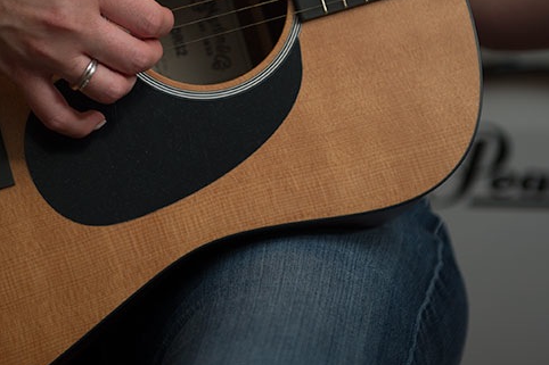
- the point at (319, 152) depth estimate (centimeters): 82.4
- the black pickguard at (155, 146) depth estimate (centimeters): 81.3
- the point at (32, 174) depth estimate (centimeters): 79.6
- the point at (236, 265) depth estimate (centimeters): 81.6
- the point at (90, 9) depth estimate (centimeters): 78.2
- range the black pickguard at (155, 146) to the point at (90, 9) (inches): 4.0
